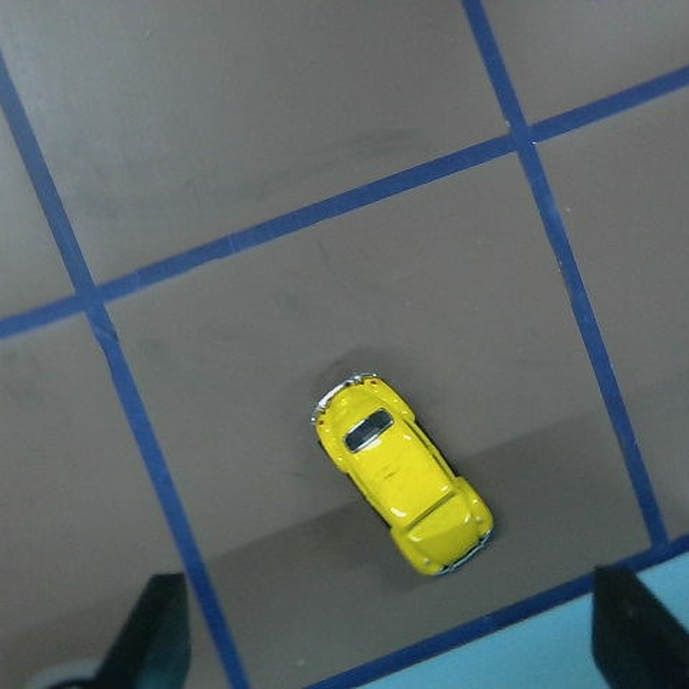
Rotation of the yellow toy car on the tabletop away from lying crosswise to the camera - 53 deg
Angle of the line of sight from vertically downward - 5 deg
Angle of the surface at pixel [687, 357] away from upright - 90 deg
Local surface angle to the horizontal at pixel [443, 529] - 11 deg
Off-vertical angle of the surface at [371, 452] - 78 deg
